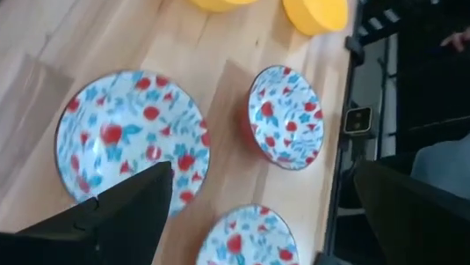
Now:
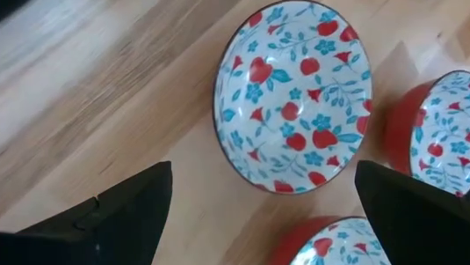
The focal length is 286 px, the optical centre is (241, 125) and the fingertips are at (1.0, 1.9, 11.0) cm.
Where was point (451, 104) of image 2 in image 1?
[283, 89]
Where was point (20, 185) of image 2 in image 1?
out of view
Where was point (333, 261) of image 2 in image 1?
[250, 251]
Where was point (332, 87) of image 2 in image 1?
[176, 120]
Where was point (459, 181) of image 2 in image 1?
[313, 143]
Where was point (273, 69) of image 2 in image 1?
[122, 126]
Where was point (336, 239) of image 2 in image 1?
[242, 232]
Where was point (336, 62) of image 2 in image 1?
[167, 103]
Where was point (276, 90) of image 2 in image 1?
[133, 141]
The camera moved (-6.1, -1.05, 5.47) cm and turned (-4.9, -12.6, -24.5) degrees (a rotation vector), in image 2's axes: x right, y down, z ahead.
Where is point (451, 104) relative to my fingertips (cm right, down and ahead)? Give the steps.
Same point in image 1: (283, 89)
Lens distortion: small
Corrected for the turn = (283, 89) rotated by (4.9, 12.6, 24.5) degrees = (367, 98)
Disparity in x = 367 − 451 = -84 px
Pixels from centre = 367 − 241 = 126 px
Depth = (focal length × move right − pixels from centre × move ahead) / disparity = (286 × (-6.1) − 126 × 5.47) / (-84) = (-1744.6 − 689.22) / (-84) = -2433.82 / (-84) = 29.0 cm
Right of the camera ≈ 21.7 cm
Down from the camera ≈ -2.2 cm
Offset = (right, down, depth) − fingertips = (21.7, -2.2, 29.0) − (1.0, 1.9, 11.0) = (20.7, -4.1, 18.0) cm
Between the fingers? no
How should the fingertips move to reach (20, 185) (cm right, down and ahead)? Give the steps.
Same point in image 1: out of view, so can't triangulate
Depth ≈ 16.9 cm
Right of the camera ≈ -13.3 cm
Down from the camera ≈ 3.6 cm
Offset = (right, down, depth) − fingertips = (-13.3, 3.6, 16.9) − (1.0, 1.9, 11.0) = (-14.3, 1.7, 5.9) cm
Between the fingers? no
